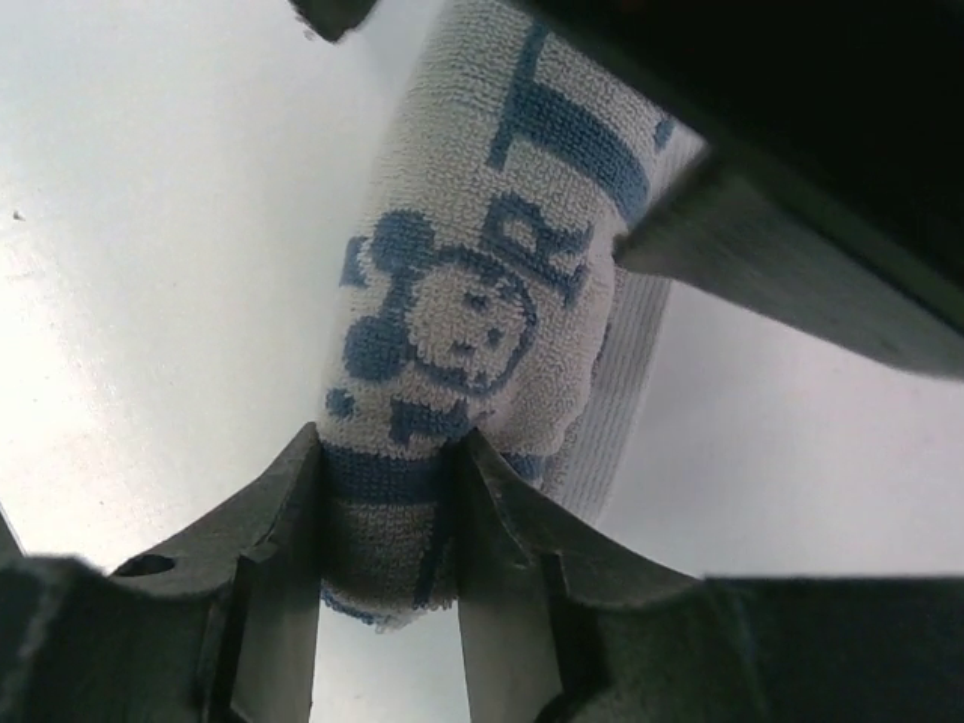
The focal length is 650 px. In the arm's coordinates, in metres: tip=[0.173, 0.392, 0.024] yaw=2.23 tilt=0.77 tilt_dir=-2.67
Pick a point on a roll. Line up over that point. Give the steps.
Roll: at (463, 302)
Where the gripper would land: (391, 435)
Gap right in the image ≈ 0.007 m
Gap up in the image ≈ 0.032 m
Image right, in the arm's axes = (cos(yaw), sin(yaw)) = (cos(2.23), sin(2.23)) = (-0.612, 0.790)
Image up, in the arm's axes = (-sin(yaw), cos(yaw)) = (-0.790, -0.612)
Move = gap right × image right + gap up × image up = 0.007 × (-0.612, 0.790) + 0.032 × (-0.790, -0.612) = (-0.030, -0.014) m
Goal = tip + move = (0.173, 0.392) + (-0.030, -0.014) = (0.143, 0.378) m
Distance to move = √((-0.030)² + (-0.014)²) = 0.033 m
Lined up to begin with (within 0.02 m)? 0.033 ≥ 0.02, so no
